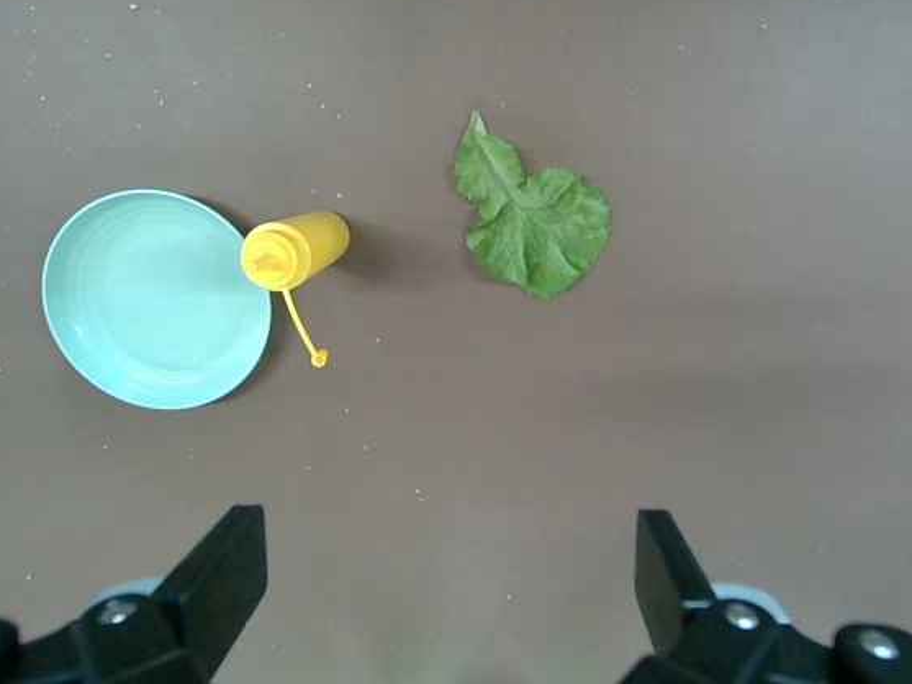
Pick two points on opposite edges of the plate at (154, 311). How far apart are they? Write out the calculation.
Real size ≈ 19.6 cm
Edge pixels: (107, 197), (201, 403)
Size in the image = √((201 - 107)² + (403 - 197)²) = 226 px
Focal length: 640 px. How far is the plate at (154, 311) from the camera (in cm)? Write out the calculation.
Distance = focal length · real size / size in the image = 640 · 19.6 / 226 = 55.5 cm
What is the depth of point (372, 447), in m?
0.613
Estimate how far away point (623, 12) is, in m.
0.534
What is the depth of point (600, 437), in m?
0.615
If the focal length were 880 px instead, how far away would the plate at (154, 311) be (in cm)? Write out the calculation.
Distance = focal length · real size / size in the image = 880 · 19.6 / 226 = 76.3 cm
